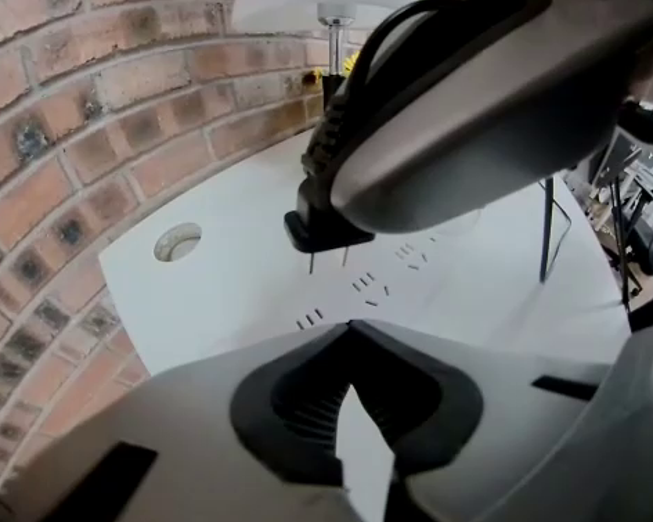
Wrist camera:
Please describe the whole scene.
A white table stands beside a brick wall, with a number of small dark pieces or marks spread across its surface. A grey and black piece of robotic equipment reaches over the table from the upper right. Along the bottom is a pale grey body with a black-rimmed opening, and some clutter shows at the far right.

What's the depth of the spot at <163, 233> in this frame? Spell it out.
Two hundred seventeen millimetres

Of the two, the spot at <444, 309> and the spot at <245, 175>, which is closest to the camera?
The spot at <444, 309>

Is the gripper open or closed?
The gripper's state is hard to tell for certain, but a gap is visible between its dark jaws at the bottom.

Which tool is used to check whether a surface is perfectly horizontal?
A spirit level

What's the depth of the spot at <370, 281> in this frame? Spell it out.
One hundred seventy-five millimetres

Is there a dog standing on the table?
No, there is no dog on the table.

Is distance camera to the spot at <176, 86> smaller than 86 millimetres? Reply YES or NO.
NO

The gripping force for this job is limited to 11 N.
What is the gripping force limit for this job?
11 N

